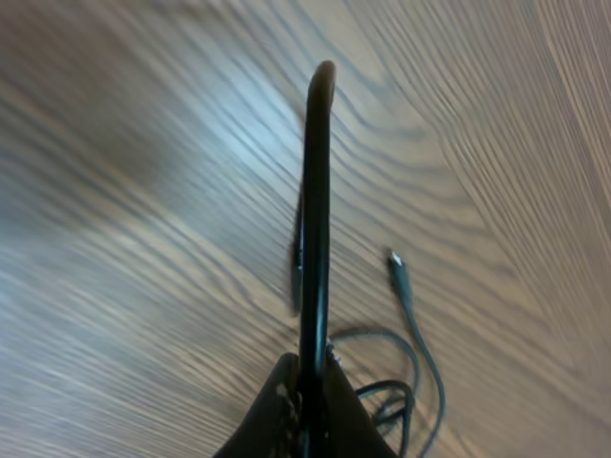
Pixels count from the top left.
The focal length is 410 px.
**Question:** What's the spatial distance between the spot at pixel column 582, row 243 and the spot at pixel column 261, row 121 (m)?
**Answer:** 0.274 meters

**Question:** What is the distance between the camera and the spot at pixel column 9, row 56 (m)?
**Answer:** 0.152 meters

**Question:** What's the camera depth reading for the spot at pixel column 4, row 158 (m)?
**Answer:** 0.163 meters

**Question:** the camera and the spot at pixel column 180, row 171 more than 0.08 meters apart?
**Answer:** Yes

